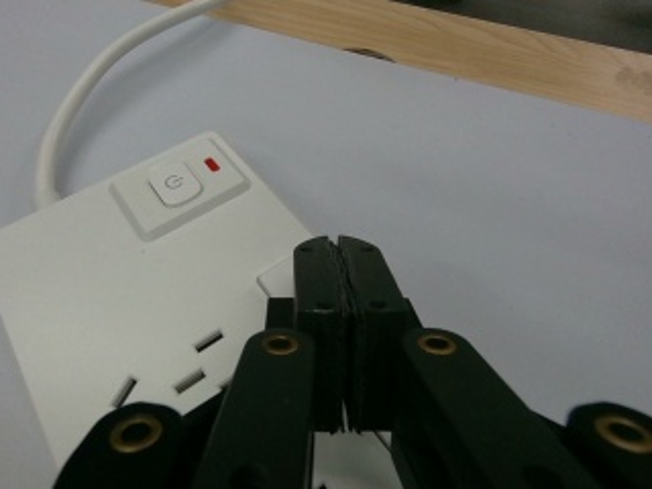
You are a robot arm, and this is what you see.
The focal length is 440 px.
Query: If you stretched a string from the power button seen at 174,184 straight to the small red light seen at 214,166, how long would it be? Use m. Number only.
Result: 0.015
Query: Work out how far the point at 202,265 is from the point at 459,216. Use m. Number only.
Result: 0.098
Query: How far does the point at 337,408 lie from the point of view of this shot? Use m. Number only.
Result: 0.081
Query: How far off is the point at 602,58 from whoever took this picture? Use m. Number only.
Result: 0.269
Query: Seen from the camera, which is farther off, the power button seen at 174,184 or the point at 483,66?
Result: point at 483,66
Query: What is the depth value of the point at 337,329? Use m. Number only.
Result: 0.079
